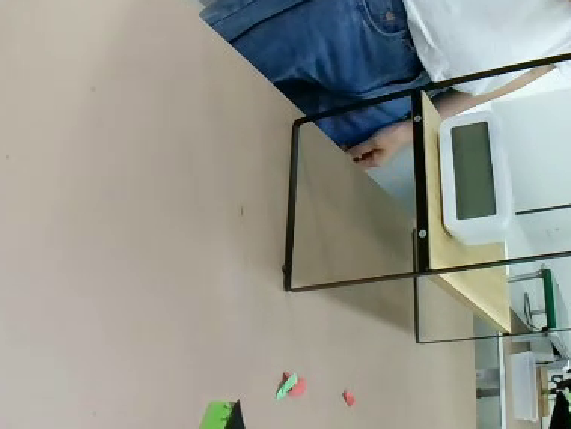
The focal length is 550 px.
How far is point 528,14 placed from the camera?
665 mm

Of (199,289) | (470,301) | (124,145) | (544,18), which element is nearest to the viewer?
(124,145)

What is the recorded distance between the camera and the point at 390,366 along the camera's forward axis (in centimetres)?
76.3

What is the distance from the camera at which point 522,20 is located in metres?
0.671

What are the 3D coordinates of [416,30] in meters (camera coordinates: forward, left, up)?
(0.734, -0.181, 0.265)

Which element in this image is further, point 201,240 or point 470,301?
point 470,301

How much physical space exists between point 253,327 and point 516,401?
180.8 cm

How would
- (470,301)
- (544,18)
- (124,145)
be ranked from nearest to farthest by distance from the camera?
(124,145)
(470,301)
(544,18)

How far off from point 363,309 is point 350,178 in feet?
0.592

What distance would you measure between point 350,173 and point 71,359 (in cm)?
49.9

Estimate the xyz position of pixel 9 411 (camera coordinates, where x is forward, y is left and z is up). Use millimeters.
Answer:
(285, 169, -114)

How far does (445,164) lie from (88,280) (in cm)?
36.7

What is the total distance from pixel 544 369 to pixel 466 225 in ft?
7.422

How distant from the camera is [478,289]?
630mm

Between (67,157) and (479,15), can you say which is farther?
(479,15)

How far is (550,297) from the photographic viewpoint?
2271 millimetres

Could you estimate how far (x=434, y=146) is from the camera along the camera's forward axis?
54.0cm

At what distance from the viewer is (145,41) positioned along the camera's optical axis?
1.465 feet

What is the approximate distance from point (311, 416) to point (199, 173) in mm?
285

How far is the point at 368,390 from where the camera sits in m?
0.687

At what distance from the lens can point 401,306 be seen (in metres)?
0.841

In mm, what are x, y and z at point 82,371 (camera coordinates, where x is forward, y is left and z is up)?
(338, 138, -102)

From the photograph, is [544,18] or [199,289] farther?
[544,18]
